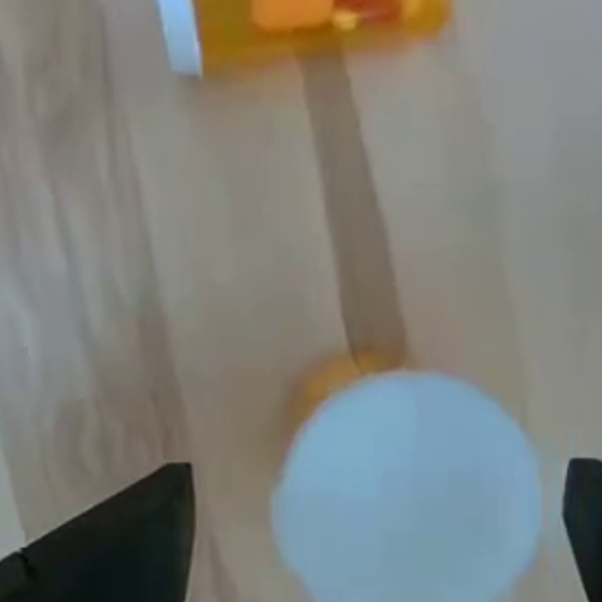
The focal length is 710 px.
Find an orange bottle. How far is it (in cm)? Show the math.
Position in the image: (243, 16)
Edge pixels: (162, 23), (441, 23)
Size in pixels = 441 - 162 = 279 px
Real size: about 6.4 cm
Depth = focal length * real size / size in pixels = 710 * 6.4 / 279 = 16.3 cm
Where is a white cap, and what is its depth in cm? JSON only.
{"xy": [179, 27], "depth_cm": 15.3}
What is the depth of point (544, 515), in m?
0.193
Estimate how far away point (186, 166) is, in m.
0.170
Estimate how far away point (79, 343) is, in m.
0.175
